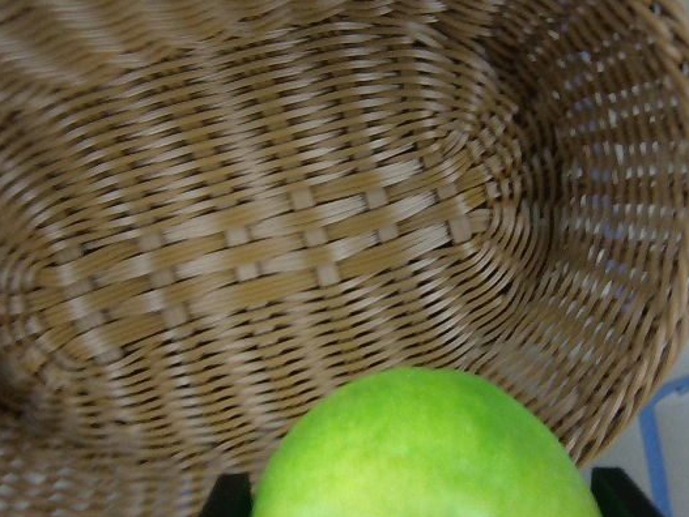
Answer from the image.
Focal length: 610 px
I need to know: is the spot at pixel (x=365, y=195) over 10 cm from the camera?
Yep.

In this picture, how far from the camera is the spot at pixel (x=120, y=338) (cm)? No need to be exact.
25

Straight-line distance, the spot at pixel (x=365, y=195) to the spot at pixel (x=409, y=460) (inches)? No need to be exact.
6

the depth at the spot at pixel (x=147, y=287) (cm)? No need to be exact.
24

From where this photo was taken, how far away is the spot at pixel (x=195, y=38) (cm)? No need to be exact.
23

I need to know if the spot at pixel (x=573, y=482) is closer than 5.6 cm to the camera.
Nope.

